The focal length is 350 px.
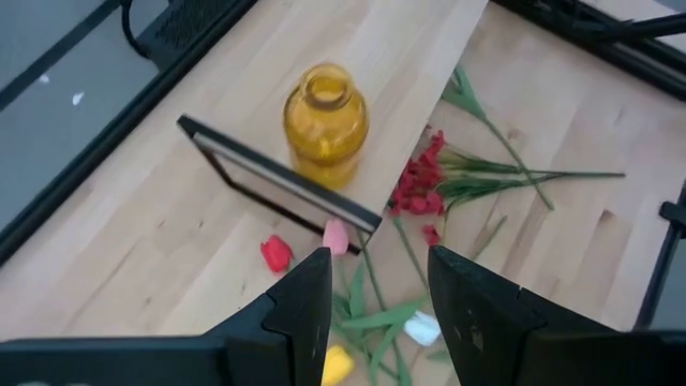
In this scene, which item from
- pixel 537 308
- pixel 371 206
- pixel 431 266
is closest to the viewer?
pixel 537 308

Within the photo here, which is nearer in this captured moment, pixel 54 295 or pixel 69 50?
pixel 54 295

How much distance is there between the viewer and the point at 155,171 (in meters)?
0.477

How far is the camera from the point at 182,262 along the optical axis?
1.448ft

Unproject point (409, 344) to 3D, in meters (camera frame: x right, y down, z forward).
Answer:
(0.080, 0.183, 0.428)

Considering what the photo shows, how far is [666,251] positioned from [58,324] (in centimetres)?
80.5

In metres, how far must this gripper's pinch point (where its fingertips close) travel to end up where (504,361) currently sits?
0.051

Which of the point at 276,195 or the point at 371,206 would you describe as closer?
the point at 371,206

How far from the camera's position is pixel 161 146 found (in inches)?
19.22

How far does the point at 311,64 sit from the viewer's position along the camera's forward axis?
0.368 metres

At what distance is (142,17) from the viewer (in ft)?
4.676

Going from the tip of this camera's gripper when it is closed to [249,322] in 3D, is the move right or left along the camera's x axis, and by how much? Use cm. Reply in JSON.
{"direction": "left", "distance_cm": 2.7}

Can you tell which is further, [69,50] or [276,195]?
[69,50]

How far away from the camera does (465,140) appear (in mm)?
521

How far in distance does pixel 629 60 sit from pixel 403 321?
1.850 ft

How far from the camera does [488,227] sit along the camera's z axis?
0.481 meters

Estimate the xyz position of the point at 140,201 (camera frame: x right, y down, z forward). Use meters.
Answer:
(-0.275, 0.006, 0.462)

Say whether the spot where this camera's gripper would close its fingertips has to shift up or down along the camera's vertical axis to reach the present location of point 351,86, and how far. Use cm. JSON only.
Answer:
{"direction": "up", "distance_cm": 9.1}

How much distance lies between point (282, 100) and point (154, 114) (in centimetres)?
26.1

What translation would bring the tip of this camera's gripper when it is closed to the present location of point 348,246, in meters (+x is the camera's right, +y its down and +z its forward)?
(-0.006, 0.046, 0.349)

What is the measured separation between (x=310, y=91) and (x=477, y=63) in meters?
0.446

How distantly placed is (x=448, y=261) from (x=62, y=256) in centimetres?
51.8

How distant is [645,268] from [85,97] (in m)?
1.841

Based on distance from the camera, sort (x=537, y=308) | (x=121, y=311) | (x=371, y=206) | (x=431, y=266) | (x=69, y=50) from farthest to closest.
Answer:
(x=69, y=50) > (x=121, y=311) > (x=371, y=206) > (x=431, y=266) > (x=537, y=308)

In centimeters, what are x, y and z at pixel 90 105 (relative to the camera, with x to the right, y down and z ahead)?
(-104.8, -37.3, 141.0)

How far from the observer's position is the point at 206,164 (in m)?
0.484

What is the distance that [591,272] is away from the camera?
471 millimetres
